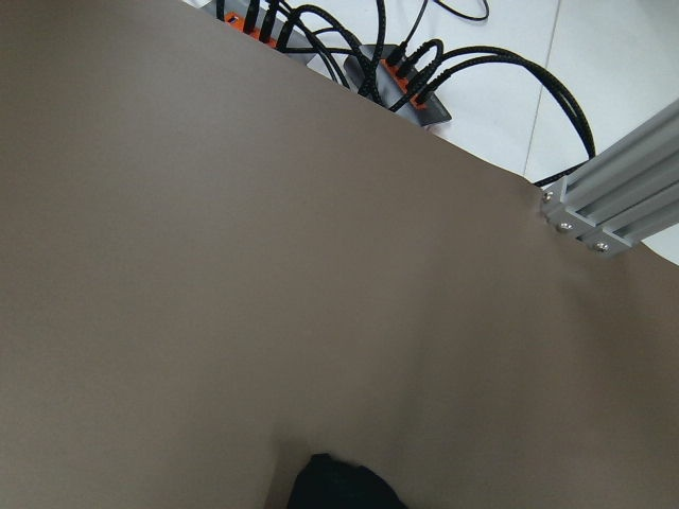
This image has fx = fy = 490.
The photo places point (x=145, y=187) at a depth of 0.284 m.
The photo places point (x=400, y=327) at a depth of 0.303 m.
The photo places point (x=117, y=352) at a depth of 0.247 m.
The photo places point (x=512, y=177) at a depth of 0.378 m.
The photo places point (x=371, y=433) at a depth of 0.273 m.
